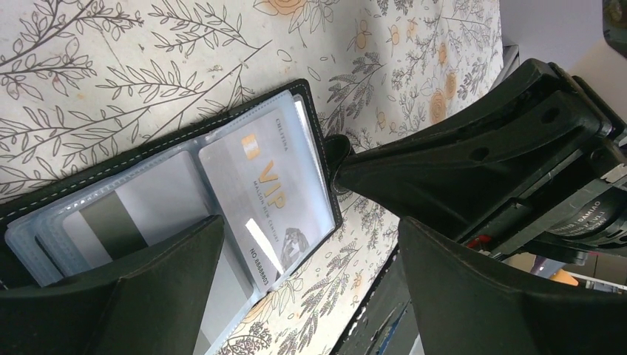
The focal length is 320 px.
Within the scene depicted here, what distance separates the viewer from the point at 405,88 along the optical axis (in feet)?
0.91

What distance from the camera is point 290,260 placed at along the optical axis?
0.608 feet

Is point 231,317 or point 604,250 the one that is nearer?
point 231,317

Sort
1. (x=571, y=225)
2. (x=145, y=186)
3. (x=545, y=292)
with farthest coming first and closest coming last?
(x=571, y=225)
(x=145, y=186)
(x=545, y=292)

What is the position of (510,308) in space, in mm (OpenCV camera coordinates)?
(40, 26, 64)

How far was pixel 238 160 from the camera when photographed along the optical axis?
0.15 m

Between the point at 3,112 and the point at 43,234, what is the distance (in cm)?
4.0

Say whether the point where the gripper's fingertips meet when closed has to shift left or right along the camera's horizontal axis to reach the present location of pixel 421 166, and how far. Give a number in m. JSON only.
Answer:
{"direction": "right", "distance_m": 0.060}

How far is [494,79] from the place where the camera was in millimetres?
457

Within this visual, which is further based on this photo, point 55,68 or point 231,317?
point 231,317

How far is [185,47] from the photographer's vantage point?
0.14 metres

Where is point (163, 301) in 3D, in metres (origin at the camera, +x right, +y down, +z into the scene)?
(-0.043, 0.035, 0.091)

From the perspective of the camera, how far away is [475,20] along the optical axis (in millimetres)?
379

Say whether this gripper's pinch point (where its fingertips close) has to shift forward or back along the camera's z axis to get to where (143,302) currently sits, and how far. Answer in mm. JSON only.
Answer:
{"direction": "back", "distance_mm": 69}

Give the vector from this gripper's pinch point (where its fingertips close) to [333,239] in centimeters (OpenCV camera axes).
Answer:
(1.5, 2.4, 7.9)

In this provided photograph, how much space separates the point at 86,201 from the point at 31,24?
5.9cm

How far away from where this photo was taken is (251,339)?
184mm

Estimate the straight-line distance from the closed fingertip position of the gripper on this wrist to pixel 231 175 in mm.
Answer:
43

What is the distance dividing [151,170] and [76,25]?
56mm

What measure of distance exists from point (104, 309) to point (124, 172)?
6.6cm

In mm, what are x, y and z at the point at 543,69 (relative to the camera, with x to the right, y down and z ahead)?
(114, -55, 157)

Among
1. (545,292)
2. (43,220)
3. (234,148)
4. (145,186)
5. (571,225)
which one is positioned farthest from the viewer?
(571,225)

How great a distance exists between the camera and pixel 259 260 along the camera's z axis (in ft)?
0.55

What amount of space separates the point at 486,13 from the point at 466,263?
1.413ft

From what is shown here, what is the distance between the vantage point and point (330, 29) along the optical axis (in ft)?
0.66

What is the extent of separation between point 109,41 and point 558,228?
9.22 inches

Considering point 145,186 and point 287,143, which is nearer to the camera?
point 145,186
